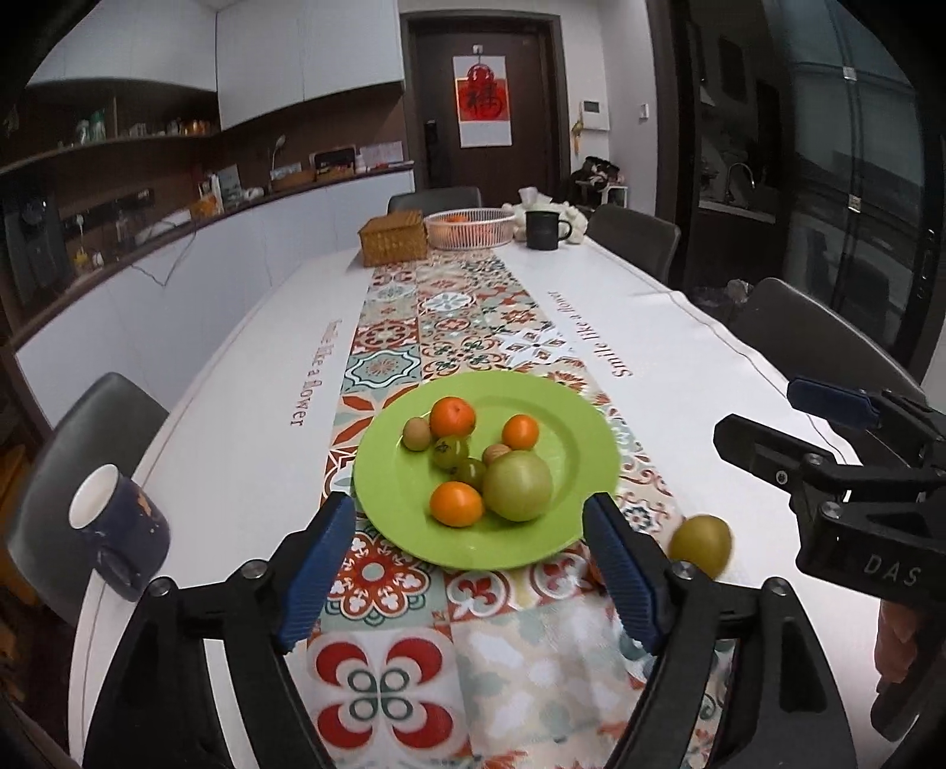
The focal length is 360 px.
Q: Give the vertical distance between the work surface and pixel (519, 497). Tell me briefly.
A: Relative to the work surface, the height of pixel (519, 497) is 4.2 cm.
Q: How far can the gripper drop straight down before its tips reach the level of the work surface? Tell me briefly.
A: To bring its tips level with the work surface, the hand must descend 12.7 cm.
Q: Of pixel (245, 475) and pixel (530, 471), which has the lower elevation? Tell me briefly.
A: Of pixel (245, 475) and pixel (530, 471), pixel (245, 475) is lower.
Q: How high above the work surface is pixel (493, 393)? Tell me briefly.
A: Measured up from the work surface, pixel (493, 393) is at 1.6 cm.
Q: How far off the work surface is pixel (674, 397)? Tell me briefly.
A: Measured up from the work surface, pixel (674, 397) is at 0.0 cm.
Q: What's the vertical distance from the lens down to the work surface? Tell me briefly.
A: The camera is 23.5 cm above the work surface.
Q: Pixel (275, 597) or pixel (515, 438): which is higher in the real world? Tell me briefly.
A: Of pixel (275, 597) and pixel (515, 438), pixel (275, 597) is higher.
